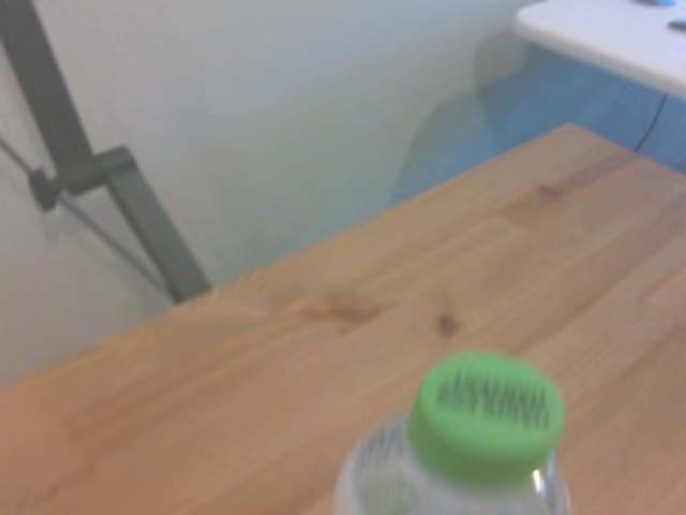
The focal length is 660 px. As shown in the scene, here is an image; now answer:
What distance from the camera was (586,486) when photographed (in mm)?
327

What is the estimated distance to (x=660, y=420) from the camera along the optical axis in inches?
14.10

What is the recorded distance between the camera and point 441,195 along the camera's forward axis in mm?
503

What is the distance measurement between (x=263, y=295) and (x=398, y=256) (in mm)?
97

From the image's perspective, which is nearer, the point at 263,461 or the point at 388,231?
the point at 263,461

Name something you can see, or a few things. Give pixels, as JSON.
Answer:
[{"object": "green cap", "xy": [488, 412]}]

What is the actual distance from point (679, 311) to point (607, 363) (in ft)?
0.24

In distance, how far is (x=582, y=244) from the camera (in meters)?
0.47

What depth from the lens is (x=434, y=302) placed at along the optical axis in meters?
0.42

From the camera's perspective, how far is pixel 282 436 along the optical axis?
1.115ft

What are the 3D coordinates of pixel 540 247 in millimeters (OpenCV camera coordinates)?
(139, -9, 461)

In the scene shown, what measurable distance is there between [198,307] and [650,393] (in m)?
0.27

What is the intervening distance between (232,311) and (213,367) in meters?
0.04

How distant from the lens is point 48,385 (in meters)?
0.36

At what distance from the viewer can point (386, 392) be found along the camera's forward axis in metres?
0.36

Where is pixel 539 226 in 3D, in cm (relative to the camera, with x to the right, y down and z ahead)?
(14.3, -2.5, 47.8)

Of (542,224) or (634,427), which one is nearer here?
(634,427)
